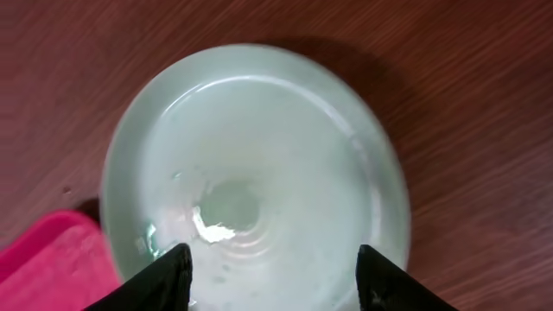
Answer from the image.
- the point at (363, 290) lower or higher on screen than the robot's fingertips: lower
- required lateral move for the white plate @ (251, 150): left
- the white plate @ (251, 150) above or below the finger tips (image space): above
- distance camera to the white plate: 18 cm
